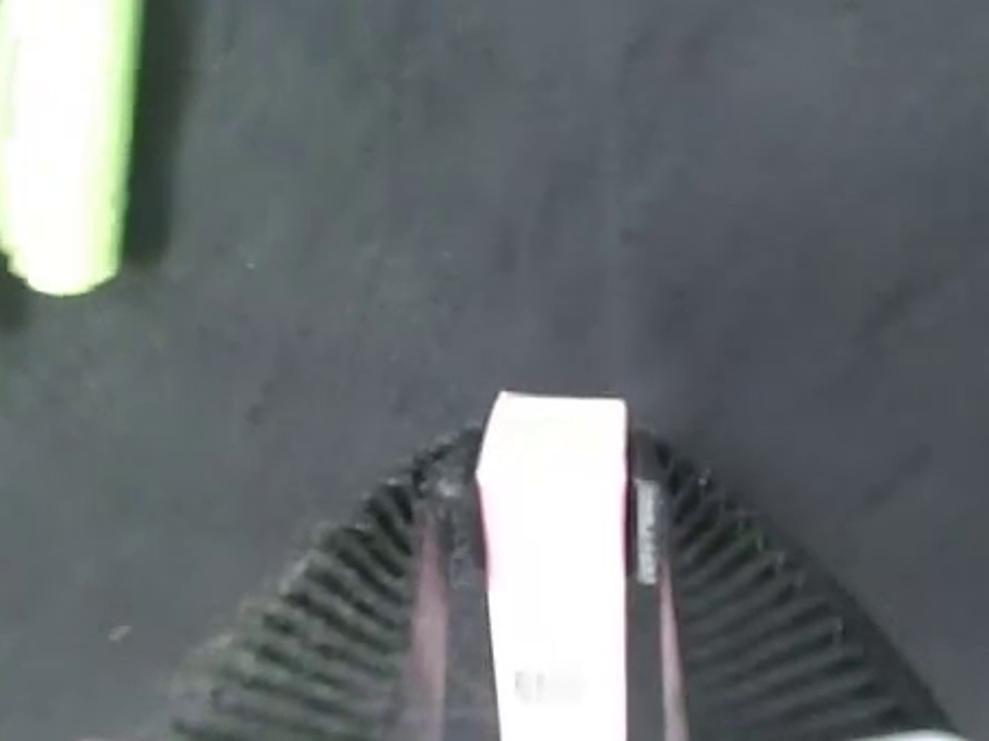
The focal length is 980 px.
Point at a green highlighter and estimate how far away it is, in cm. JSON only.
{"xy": [66, 38], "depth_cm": 12.3}
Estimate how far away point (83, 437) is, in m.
0.153
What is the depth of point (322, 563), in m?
0.102
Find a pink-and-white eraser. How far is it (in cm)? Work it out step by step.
Location: (540, 585)
Edge pixels: (490, 608), (624, 608)
Size in pixels = 624 - 490 = 134 px
Physical size ≈ 1.7 cm
Depth = focal length * physical size / size in pixels = 980 * 1.7 / 134 = 12.4 cm
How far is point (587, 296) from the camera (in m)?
0.149
